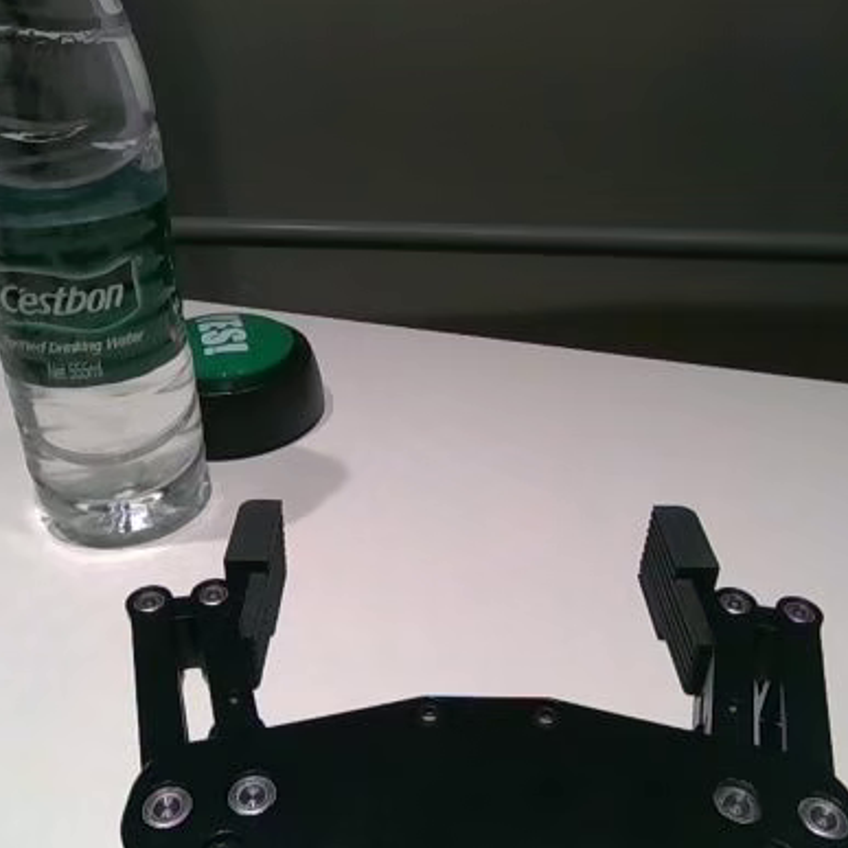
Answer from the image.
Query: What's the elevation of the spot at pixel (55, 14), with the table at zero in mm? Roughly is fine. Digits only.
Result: 174
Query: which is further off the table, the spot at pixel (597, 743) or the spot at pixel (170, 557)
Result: spot at pixel (597, 743)
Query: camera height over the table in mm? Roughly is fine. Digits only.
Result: 197
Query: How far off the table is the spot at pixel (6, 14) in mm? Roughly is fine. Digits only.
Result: 174
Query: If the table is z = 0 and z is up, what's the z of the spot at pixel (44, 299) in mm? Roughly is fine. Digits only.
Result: 98
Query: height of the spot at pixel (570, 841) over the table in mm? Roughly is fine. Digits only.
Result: 108
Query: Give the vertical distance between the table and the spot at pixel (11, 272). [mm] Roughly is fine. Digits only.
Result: 106
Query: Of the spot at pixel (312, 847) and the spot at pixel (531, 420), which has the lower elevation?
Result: spot at pixel (531, 420)
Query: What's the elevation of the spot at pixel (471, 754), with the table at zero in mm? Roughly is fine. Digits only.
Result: 108
